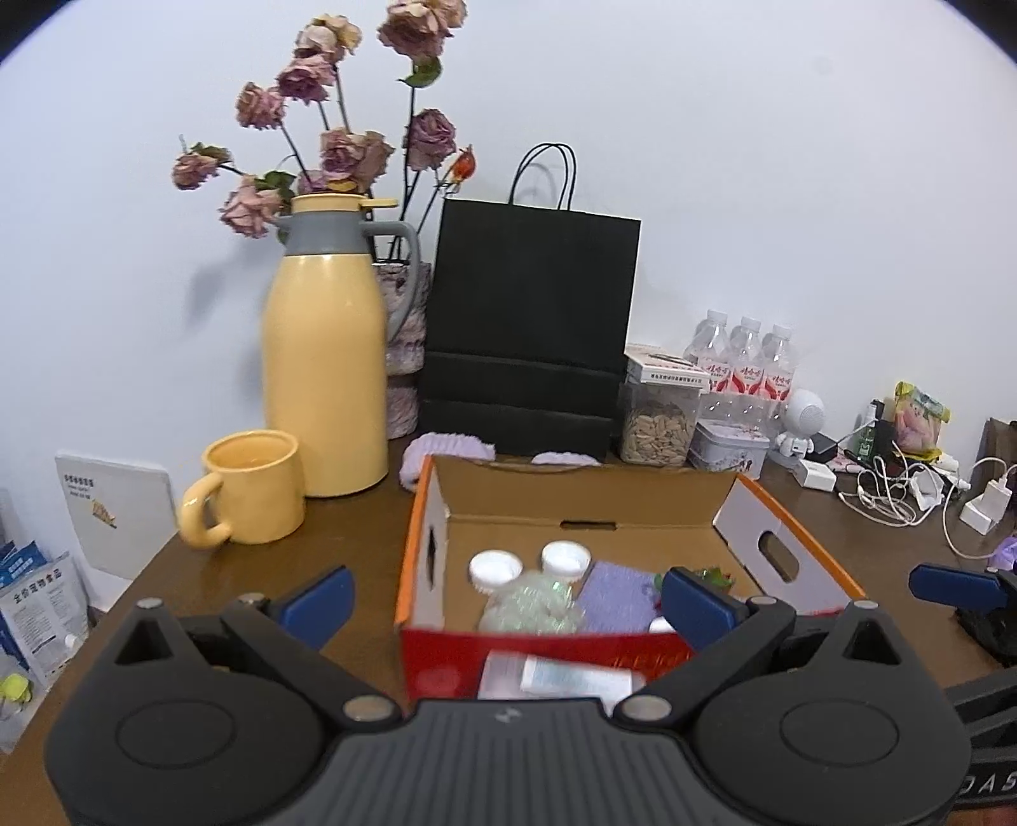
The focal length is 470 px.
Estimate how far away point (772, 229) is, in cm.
60.4
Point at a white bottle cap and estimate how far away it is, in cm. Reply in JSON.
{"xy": [566, 560], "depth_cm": 38.7}
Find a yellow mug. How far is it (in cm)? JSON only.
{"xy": [252, 486], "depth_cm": 35.8}
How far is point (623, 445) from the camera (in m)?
0.632
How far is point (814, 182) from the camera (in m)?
0.564
